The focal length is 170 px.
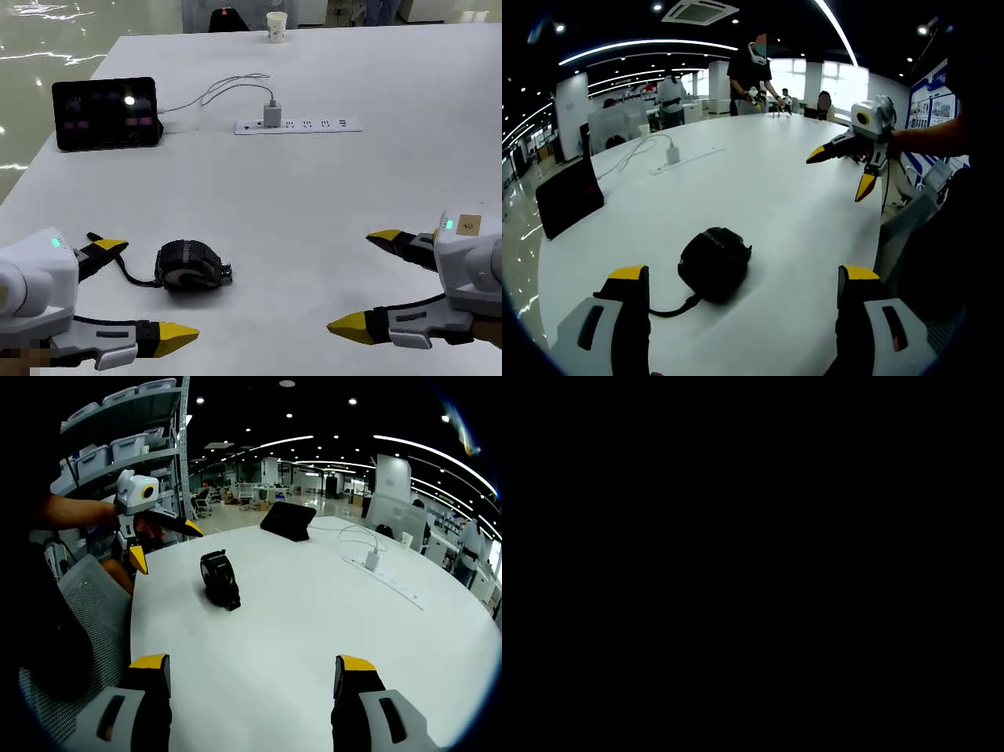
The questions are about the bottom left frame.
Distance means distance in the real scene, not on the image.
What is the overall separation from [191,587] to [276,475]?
587.1 centimetres

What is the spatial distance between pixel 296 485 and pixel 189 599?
5.505m

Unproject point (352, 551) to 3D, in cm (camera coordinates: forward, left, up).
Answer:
(51.9, -35.9, 8.7)

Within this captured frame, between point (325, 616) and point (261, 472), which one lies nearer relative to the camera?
point (325, 616)

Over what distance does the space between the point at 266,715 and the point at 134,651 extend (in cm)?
22.6

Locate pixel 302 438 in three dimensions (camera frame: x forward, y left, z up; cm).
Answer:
(350.3, -144.8, 401.3)

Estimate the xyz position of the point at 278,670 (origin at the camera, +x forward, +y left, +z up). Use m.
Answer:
(0.196, -0.035, -0.128)

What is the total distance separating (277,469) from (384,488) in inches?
141.64

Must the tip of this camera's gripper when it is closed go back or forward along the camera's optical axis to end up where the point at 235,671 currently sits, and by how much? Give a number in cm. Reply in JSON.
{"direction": "forward", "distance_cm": 7.0}

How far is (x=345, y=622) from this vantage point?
0.848 ft

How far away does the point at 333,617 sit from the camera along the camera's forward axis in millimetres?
270

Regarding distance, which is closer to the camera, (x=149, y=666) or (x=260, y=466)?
(x=149, y=666)

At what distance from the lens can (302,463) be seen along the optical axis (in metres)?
4.663

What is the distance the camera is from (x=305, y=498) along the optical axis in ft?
14.752

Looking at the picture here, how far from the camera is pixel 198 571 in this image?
0.413 meters

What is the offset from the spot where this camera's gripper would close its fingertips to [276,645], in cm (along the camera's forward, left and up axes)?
(10.5, -3.1, -4.3)

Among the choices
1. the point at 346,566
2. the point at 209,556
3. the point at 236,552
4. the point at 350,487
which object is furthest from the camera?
the point at 350,487

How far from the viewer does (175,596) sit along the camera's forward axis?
1.089 feet

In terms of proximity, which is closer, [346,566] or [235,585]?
[235,585]

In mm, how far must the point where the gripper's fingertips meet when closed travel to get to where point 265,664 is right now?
100

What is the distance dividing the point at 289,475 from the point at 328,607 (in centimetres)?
582.3

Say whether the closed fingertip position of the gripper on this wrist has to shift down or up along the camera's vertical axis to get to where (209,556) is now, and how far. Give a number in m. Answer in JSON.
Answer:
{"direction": "up", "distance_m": 0.098}

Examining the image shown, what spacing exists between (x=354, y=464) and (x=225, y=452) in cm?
453.1

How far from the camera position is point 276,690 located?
0.558 ft

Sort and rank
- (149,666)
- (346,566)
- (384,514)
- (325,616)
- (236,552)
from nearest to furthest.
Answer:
1. (149,666)
2. (325,616)
3. (346,566)
4. (236,552)
5. (384,514)

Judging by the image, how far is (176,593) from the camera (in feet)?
1.113

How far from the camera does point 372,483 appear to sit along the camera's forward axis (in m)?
3.725
